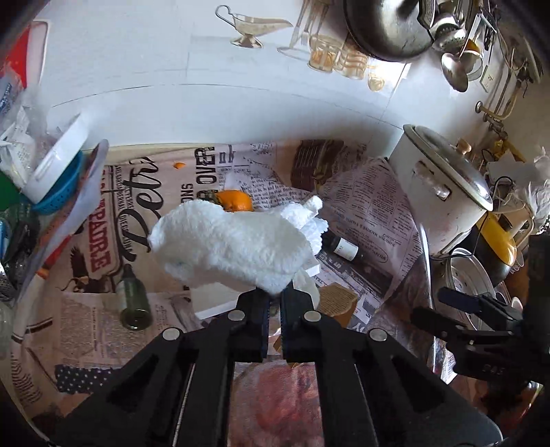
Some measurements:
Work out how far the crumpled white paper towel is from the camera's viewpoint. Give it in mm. 96
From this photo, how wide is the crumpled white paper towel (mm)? 39
